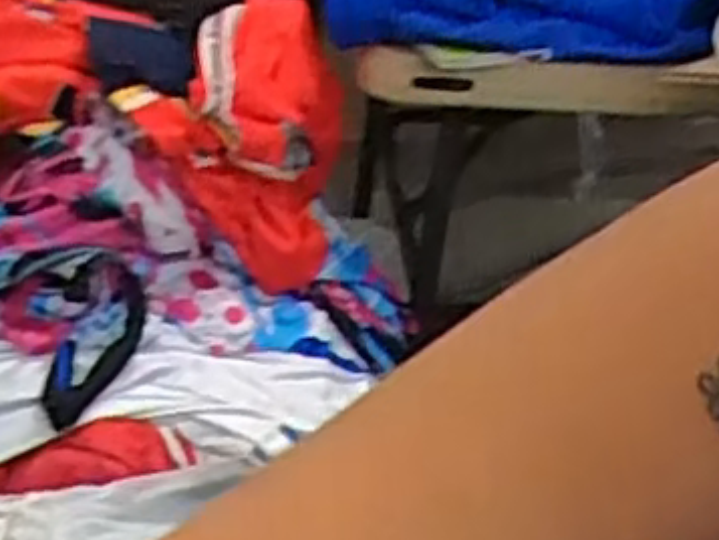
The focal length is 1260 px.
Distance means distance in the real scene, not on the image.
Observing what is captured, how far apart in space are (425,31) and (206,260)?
0.899 ft

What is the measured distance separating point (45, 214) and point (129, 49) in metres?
0.186

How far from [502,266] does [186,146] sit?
3.069 feet

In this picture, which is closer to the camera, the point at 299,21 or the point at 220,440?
the point at 220,440

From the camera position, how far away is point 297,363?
107.2cm

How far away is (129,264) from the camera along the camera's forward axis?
0.988m

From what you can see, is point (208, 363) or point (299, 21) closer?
point (208, 363)

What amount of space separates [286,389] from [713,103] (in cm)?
45.0

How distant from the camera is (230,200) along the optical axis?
107.6 centimetres

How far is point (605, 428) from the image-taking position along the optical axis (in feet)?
0.945

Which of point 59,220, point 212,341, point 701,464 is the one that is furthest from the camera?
point 212,341

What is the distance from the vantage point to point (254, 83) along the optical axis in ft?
3.578

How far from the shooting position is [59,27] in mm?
1025

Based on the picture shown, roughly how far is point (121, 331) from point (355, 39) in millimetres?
309

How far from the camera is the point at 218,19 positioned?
1.080 metres

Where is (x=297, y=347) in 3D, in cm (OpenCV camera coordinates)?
(-5.4, 6.7, 109.7)

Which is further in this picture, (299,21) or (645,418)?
(299,21)

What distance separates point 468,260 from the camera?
6.117 ft

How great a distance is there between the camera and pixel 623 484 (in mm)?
288

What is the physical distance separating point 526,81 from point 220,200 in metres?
0.285

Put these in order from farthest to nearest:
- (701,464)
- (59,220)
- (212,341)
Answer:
(212,341), (59,220), (701,464)

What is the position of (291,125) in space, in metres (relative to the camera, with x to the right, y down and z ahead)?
(-0.058, -0.121, 1.060)

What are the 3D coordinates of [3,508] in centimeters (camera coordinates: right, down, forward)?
(-18.3, 12.2, 66.0)
